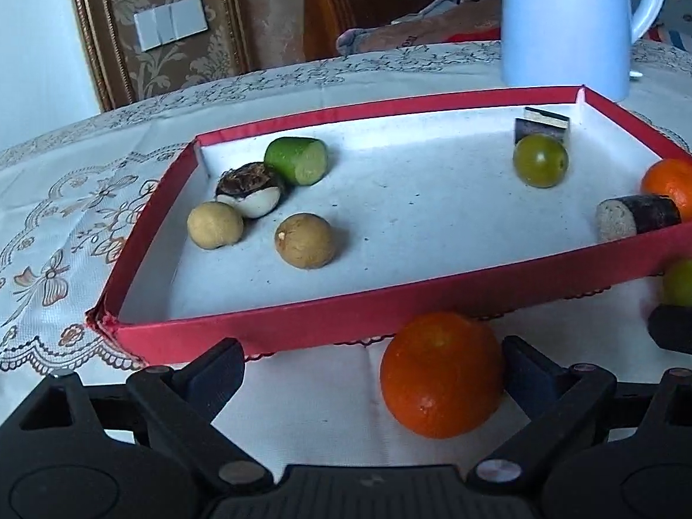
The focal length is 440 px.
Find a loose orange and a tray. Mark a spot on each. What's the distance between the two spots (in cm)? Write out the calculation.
Loose orange: pixel (441, 374), depth ~ 12.8 cm
Tray: pixel (282, 326), depth ~ 16.1 cm
Gap in the image plane ~ 5.5 cm
Depth gap = 16.1 - 12.8 = 3.3 cm
Distance = sqrt(gap in the image plane**2 + depth gap**2) = sqrt(5.5**2 + 3.3**2) = 6.4 cm
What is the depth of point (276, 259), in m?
0.230
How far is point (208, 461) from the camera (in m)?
0.061
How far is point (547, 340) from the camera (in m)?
0.166
